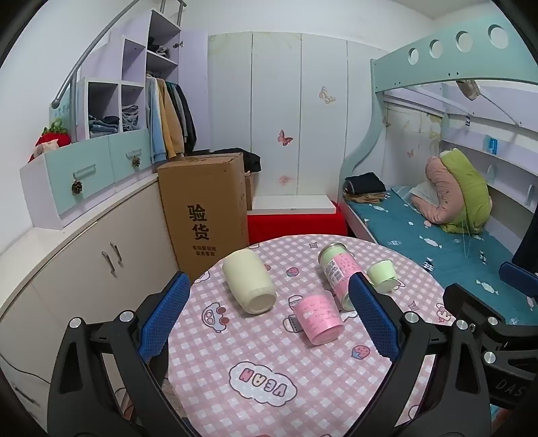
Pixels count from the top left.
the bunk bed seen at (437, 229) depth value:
109.3 cm
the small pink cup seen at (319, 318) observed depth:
26.2 cm
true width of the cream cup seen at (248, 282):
7.1 cm
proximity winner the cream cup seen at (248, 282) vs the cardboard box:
The cream cup
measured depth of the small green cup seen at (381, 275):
33.9 cm
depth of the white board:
159.5 cm
